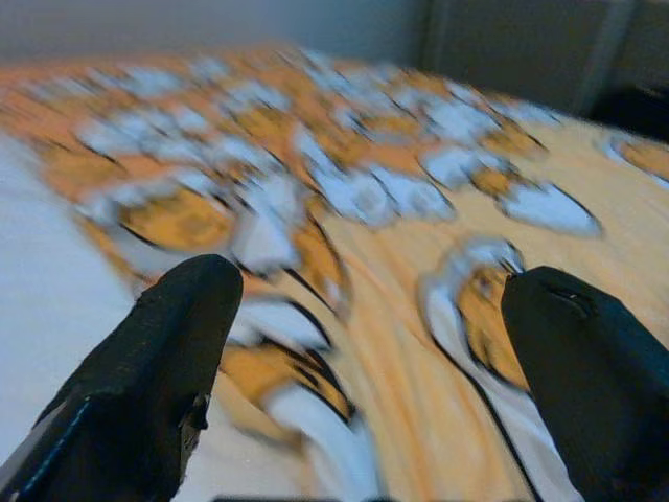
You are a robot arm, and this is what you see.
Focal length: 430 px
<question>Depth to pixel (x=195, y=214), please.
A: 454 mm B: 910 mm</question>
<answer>A</answer>
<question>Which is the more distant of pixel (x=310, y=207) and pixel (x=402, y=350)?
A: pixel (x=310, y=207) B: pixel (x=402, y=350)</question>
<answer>A</answer>
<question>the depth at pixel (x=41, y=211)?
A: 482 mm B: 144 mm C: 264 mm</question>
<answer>A</answer>
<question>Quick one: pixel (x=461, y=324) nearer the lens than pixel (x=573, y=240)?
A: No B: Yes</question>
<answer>B</answer>
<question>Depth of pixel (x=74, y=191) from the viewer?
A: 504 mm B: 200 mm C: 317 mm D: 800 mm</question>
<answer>A</answer>
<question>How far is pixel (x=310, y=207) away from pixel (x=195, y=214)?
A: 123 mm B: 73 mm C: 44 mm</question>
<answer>A</answer>
